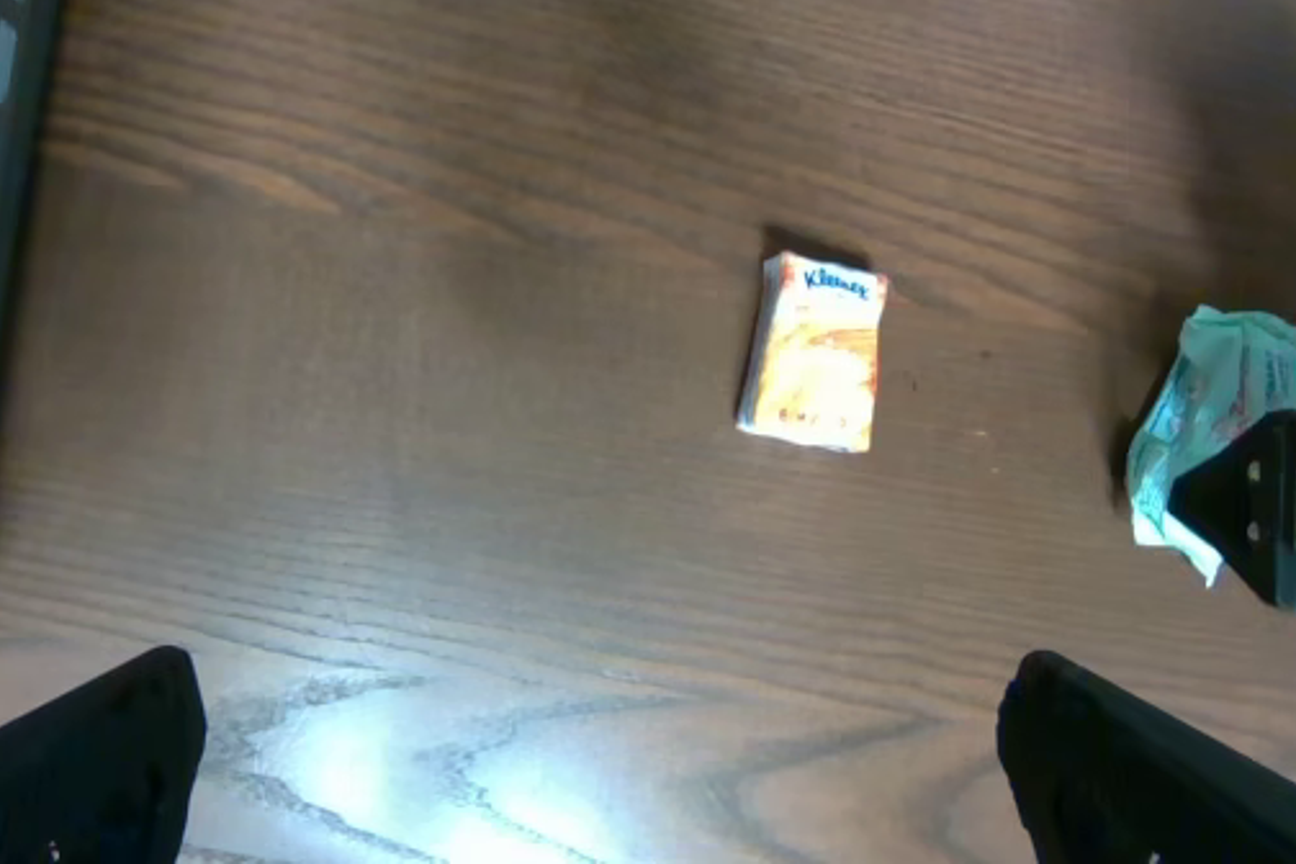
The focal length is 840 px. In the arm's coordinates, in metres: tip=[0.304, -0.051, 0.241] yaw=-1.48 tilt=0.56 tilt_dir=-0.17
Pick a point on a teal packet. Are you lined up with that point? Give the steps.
Teal packet: at (1248, 361)
Going straight down, the gripper lands at: (499, 535)
Error right in the image ≈ 0.326 m
Error up in the image ≈ 0.078 m
Image right, in the arm's axes = (cos(yaw), sin(yaw)) = (cos(-1.48), sin(-1.48)) = (0.091, -0.996)
Image up, in the arm's axes = (-sin(yaw), cos(yaw)) = (0.996, 0.091)
Move = error right * image right + error up * image up = 0.326 * (0.091, -0.996) + 0.078 * (0.996, 0.091) = (0.107, -0.318) m
Target = tip + move = (0.304, -0.051) + (0.107, -0.318) = (0.411, -0.369) m
Length of the move = sqrt(0.107^2 + (-0.318)^2) = 0.336 m
Lined up (within 0.02 m)? 0.336 >= 0.02, so no
